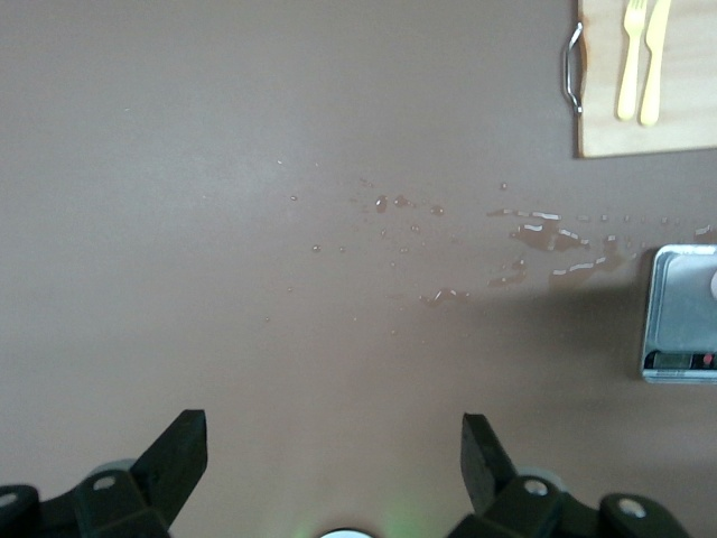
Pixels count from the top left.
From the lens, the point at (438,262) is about 25.2 inches away.
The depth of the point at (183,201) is 24.9 inches.
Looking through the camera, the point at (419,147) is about 24.1 inches away.
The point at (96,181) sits 24.8 inches from the camera.
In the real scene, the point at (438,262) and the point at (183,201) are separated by 15.2 inches, point to point.
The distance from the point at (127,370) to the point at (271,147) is 16.4 inches.
